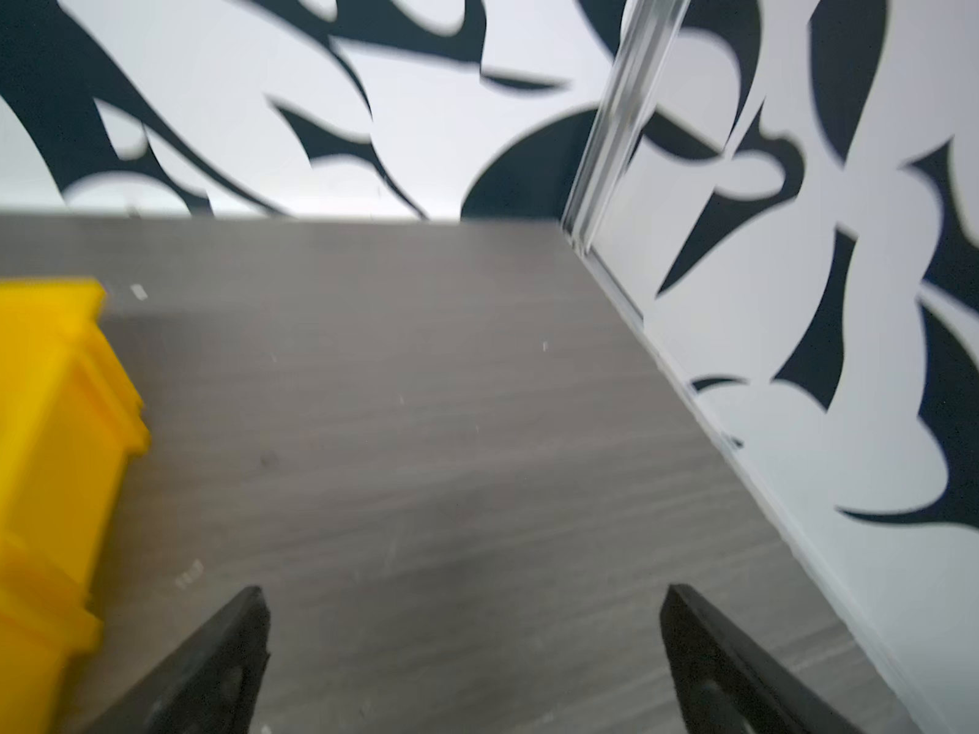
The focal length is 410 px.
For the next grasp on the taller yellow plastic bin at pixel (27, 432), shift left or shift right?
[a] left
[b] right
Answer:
a
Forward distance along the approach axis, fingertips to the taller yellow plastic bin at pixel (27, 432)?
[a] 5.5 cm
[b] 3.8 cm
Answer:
a
